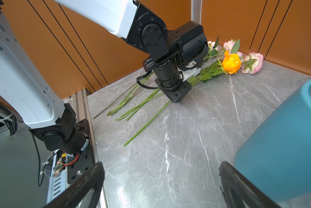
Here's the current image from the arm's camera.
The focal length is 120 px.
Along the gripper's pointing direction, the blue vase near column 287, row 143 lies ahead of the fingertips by 1.4 in.
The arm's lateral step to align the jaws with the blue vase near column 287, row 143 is 5.7 in right.
